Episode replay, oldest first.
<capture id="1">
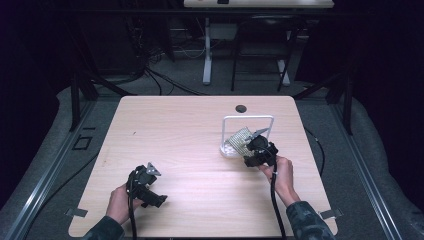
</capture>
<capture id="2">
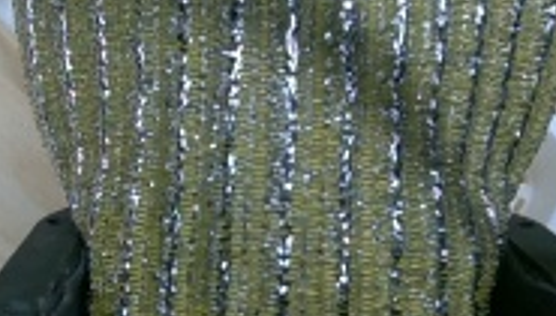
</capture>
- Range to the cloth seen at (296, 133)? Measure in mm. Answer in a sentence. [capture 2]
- It's 72 mm away.
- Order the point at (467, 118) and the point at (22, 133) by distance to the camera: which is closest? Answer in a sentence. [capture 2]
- The point at (467, 118) is nearer.
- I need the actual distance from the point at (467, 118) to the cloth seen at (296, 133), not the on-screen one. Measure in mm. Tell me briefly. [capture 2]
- Approximately 20 mm.
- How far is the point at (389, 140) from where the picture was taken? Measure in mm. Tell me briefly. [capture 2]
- Roughly 74 mm.
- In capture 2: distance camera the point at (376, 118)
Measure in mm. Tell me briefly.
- Roughly 73 mm from the viewpoint.
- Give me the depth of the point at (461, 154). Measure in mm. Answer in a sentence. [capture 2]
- That's 77 mm.
